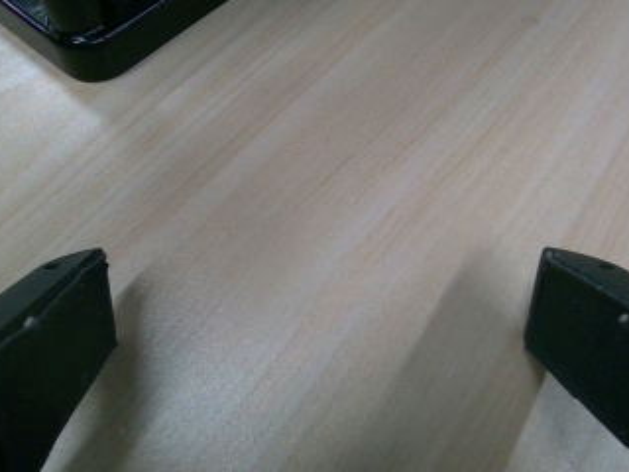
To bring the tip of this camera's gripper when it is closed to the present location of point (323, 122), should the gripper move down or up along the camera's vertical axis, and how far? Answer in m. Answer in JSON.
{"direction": "up", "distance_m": 0.041}

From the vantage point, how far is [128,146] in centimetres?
11.8

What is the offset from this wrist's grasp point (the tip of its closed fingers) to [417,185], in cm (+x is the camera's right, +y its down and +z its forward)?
(2.9, -2.1, 0.7)

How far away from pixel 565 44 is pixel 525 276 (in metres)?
0.090

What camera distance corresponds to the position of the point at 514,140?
13.1cm

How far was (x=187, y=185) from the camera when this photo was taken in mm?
115

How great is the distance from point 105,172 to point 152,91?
1.23 inches

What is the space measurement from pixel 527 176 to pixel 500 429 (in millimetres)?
69

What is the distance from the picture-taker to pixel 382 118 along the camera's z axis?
131mm

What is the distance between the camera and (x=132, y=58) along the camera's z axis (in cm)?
12.9

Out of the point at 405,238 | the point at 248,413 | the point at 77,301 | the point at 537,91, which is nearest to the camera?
the point at 77,301

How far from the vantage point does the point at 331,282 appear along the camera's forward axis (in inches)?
4.21

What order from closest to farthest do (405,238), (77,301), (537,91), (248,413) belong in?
(77,301) < (248,413) < (405,238) < (537,91)

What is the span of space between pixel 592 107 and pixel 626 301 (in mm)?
94

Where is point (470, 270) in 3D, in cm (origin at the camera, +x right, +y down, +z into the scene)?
(3.9, 0.9, 11.2)

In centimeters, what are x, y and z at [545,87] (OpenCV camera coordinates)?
(7.3, -4.7, 14.2)

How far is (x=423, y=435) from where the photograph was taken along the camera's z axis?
0.094 m

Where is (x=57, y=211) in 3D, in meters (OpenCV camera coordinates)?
(-0.068, -0.007, 0.108)

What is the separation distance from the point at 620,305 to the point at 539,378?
3.9 cm

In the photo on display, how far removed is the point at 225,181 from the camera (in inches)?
4.58

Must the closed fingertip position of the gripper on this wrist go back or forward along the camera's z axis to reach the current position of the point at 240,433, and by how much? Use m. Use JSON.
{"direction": "back", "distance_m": 0.024}

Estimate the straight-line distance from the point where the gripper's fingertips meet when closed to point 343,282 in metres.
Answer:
0.011

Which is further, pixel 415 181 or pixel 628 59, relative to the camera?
pixel 628 59

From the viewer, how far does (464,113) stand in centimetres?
13.4

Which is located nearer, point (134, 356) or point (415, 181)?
point (134, 356)

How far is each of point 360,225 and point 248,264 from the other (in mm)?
31

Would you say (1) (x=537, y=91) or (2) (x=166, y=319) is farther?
(1) (x=537, y=91)
